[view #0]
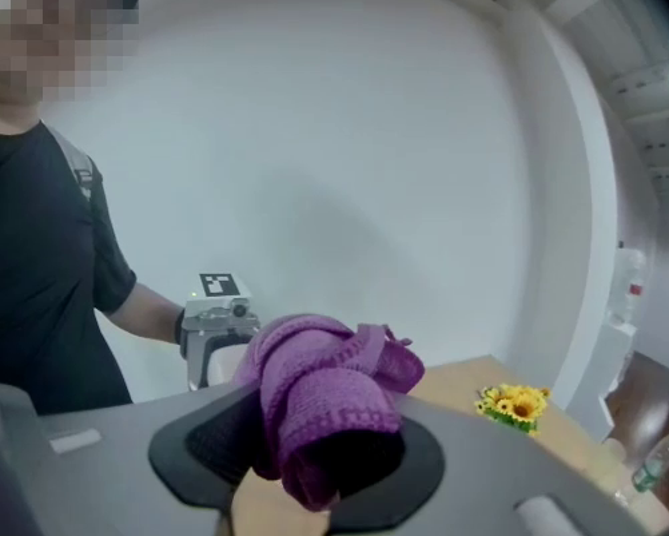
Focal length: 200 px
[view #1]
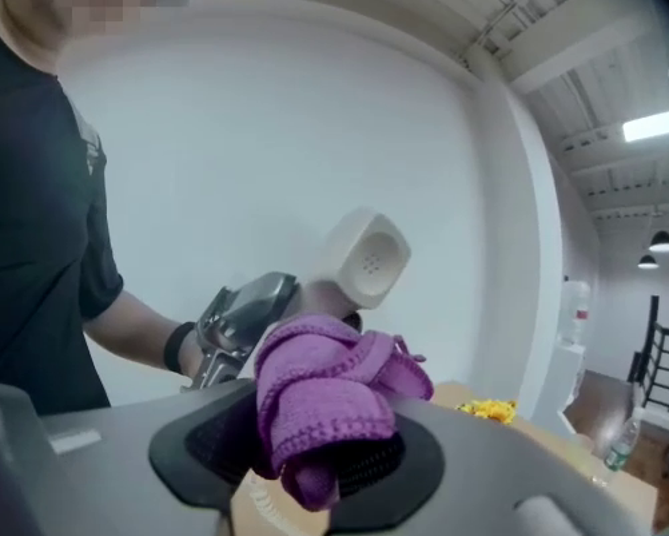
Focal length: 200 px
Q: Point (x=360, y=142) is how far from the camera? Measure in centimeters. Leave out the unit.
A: 75
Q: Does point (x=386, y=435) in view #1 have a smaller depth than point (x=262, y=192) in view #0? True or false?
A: true
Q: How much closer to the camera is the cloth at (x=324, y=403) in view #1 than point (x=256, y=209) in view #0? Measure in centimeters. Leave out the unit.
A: 54
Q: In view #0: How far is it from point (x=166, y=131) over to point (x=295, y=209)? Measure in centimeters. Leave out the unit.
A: 59
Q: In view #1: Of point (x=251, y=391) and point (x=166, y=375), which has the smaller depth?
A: point (x=251, y=391)
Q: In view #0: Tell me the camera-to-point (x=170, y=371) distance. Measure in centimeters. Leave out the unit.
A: 59
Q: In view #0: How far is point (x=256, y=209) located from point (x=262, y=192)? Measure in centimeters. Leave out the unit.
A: 6
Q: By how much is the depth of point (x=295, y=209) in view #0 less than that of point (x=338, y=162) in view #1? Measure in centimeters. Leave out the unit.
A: 10
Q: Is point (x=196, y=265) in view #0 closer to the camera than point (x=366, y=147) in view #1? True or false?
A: true
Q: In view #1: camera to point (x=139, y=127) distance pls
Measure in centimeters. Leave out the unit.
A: 47
